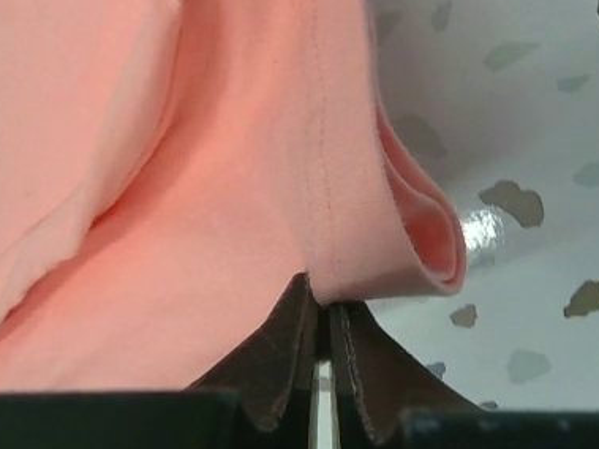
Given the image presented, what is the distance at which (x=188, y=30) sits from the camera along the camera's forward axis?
0.179 metres

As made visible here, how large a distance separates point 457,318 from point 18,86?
0.587 ft

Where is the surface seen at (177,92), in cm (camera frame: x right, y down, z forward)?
(-3.6, -4.0, 18.7)

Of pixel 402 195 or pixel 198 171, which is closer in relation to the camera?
pixel 402 195

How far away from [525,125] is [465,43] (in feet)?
0.094

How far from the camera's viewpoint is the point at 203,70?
0.591 feet

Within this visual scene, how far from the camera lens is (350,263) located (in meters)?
0.127

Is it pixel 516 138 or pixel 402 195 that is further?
pixel 516 138

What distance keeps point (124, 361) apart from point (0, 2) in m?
0.135

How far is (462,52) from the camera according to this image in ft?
0.565

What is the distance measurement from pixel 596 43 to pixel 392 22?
5.6 cm

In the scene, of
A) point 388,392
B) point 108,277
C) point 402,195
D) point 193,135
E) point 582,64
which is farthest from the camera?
point 108,277

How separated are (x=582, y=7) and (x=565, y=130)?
1.28 inches

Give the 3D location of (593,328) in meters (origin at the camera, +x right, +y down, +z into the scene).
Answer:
(0.088, 0.031, 0.182)

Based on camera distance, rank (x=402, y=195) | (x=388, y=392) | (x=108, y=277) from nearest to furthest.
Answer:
(x=388, y=392) → (x=402, y=195) → (x=108, y=277)

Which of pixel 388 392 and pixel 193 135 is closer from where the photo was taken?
pixel 388 392

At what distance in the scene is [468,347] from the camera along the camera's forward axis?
205mm

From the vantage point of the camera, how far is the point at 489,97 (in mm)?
173

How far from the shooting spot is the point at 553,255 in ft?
0.592

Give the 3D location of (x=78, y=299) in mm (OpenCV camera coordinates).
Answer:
(-78, 27, 225)

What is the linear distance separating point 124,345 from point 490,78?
0.148 meters

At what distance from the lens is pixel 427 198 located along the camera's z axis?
0.424 ft

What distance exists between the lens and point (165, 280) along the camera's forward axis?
20.1cm
